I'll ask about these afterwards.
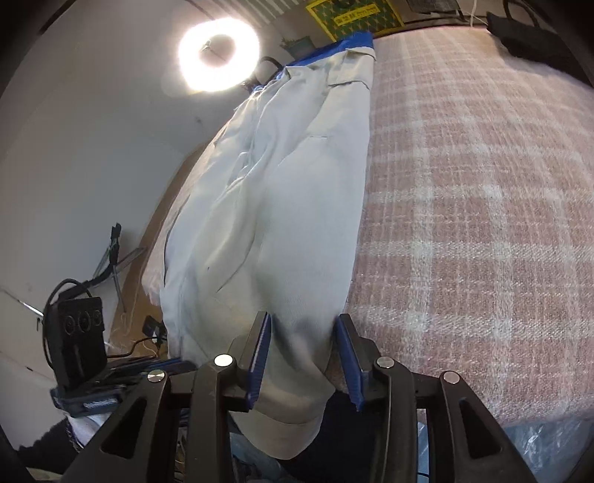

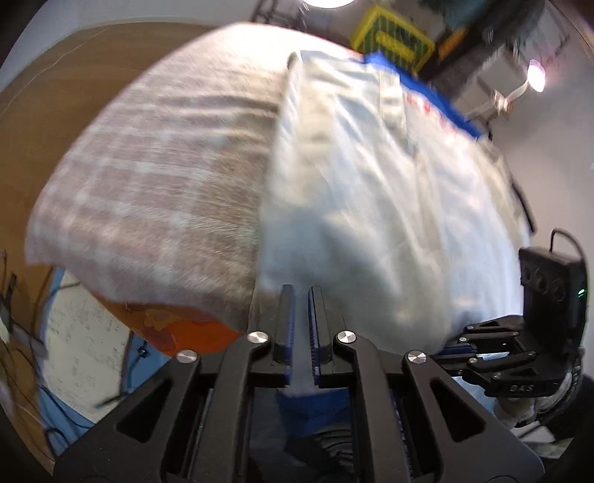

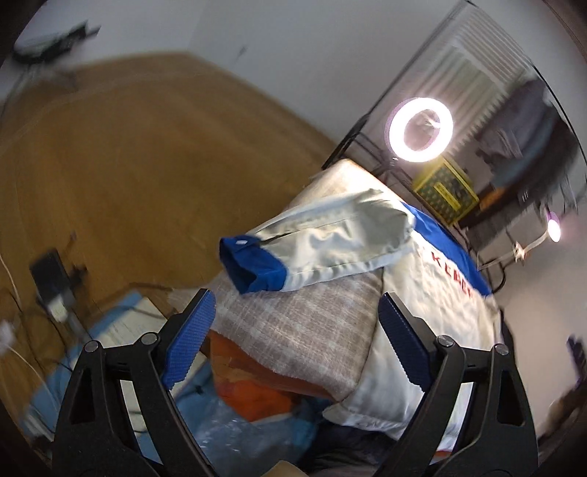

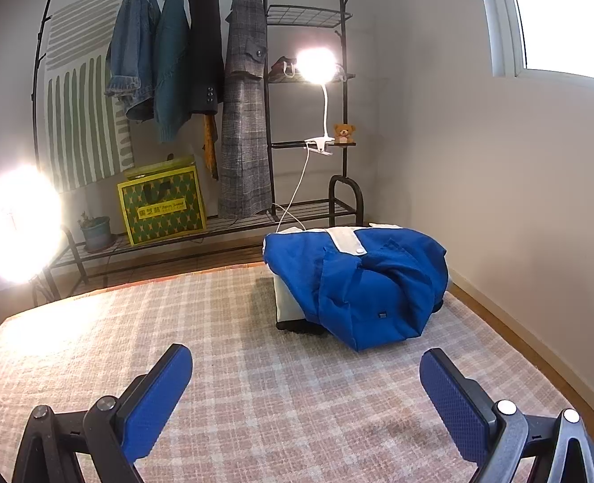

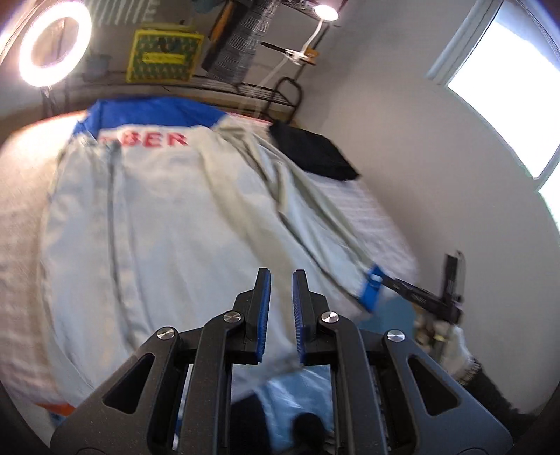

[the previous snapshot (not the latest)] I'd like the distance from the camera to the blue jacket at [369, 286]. Roughly 40.3 centimeters.
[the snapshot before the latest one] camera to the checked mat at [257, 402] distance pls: Its depth is about 30.0 centimeters.
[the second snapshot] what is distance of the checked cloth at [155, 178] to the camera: Estimated at 15.6 centimeters.
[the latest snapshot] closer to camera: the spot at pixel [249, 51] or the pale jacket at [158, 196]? The pale jacket at [158, 196] sits closer.
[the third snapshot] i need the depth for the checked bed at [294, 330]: 26.9 centimeters from the camera.
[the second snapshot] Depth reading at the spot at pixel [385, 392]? I'd estimate 5.2 centimeters.
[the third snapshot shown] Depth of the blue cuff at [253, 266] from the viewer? 30.0 centimeters or so.
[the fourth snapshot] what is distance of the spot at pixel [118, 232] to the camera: Its depth is about 108.6 centimeters.
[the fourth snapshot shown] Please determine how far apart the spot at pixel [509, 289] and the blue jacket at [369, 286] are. Close to 84.9 centimeters.
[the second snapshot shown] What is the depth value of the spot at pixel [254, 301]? Depth: 13.5 centimeters.
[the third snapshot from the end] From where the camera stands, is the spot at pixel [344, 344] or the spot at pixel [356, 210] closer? the spot at pixel [344, 344]
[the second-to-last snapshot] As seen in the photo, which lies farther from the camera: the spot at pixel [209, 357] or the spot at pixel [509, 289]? The spot at pixel [509, 289] is more distant.
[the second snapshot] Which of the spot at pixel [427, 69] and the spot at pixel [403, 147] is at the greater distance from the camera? The spot at pixel [427, 69], I'd say.
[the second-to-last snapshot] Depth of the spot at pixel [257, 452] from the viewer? 23.8 centimeters from the camera.
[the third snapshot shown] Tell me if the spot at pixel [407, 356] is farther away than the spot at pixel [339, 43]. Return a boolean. False
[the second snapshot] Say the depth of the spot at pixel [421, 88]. Somewhere near 49.0 centimeters.
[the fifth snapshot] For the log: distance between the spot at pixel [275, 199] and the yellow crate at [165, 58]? That's roughly 93.6 centimeters.
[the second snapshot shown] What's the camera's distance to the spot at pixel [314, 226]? Roughly 15.3 centimeters.
